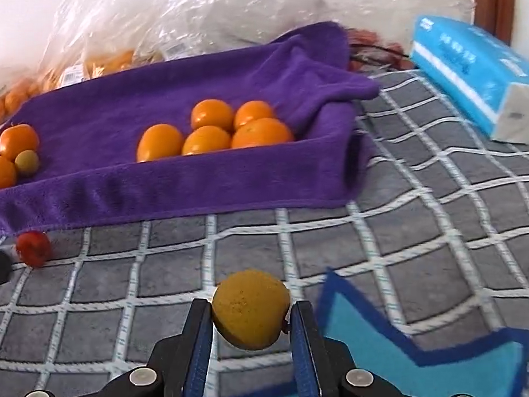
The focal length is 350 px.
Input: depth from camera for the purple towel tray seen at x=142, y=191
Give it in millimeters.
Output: Its depth is about 206 millimeters.
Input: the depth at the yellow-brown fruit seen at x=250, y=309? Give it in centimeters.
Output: Roughly 10.6 centimeters from the viewpoint.
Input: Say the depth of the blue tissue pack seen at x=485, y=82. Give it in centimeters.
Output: Roughly 21.6 centimeters.
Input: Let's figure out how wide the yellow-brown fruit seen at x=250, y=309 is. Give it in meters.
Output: roughly 0.024 meters
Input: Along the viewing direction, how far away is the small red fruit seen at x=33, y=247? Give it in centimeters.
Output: 19.2 centimeters or so.
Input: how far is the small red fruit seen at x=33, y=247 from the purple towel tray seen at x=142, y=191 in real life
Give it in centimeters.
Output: Best guess: 8.1 centimeters.
